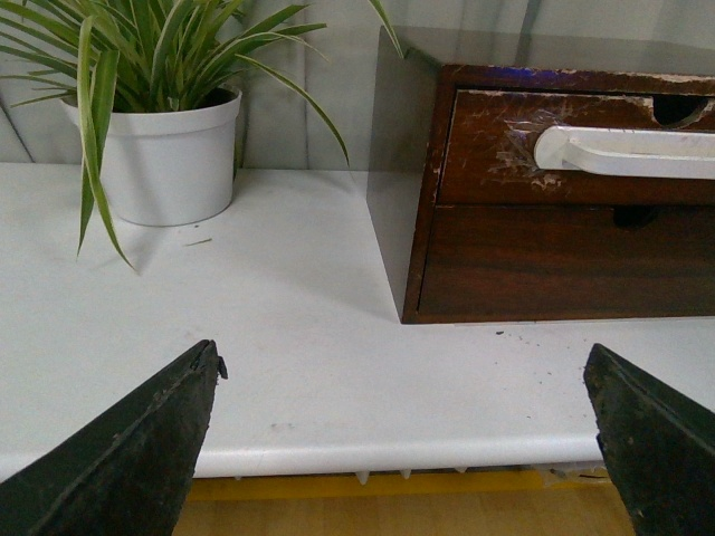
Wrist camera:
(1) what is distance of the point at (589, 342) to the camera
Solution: about 38.2 cm
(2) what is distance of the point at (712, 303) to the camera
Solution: about 40.9 cm
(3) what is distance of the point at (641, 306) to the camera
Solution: about 40.1 cm
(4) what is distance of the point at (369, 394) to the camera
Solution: about 32.1 cm
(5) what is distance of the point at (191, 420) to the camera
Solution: about 8.7 cm
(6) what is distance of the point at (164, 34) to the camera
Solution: about 40.5 cm
